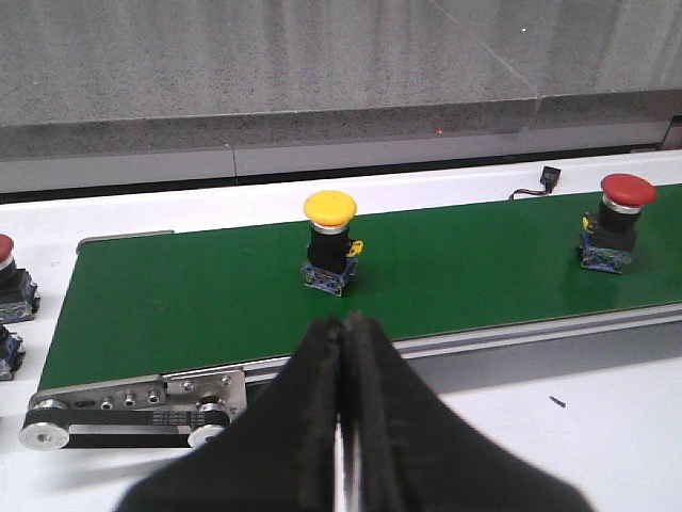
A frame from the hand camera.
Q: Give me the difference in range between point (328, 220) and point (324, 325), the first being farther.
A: about 25.2 centimetres
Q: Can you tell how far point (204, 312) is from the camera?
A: about 38.4 centimetres
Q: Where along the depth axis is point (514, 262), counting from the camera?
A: about 43.2 centimetres
